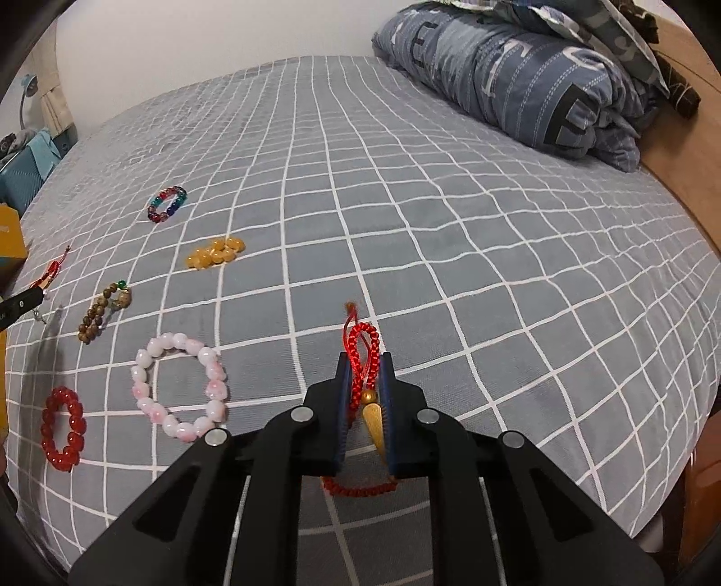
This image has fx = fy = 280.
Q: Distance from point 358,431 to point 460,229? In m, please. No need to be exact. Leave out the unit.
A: 0.17
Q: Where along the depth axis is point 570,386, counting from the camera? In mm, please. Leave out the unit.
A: 135
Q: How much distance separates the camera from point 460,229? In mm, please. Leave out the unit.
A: 219
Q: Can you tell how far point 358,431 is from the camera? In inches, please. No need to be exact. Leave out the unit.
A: 5
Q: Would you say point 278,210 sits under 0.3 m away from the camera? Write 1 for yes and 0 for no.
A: 1
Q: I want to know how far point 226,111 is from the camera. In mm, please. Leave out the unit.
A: 527
